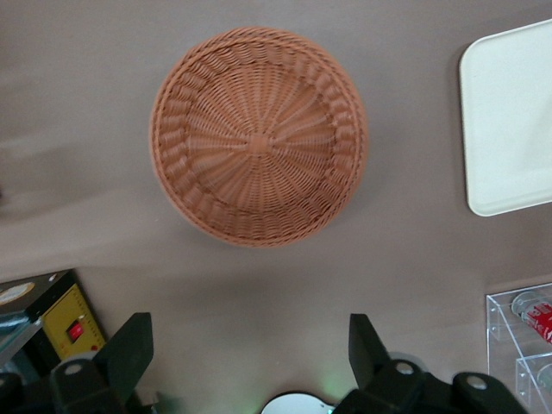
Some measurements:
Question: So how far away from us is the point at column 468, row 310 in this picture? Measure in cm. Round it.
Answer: 61 centimeters.

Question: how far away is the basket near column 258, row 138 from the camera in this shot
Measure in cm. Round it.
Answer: 49 centimeters.

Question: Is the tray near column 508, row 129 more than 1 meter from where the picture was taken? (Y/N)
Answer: N.

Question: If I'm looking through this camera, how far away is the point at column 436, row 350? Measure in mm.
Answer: 642 millimeters.

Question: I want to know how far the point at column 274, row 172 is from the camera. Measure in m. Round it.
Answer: 0.50 meters.

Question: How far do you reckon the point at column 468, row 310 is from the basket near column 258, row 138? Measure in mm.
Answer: 491 millimeters.

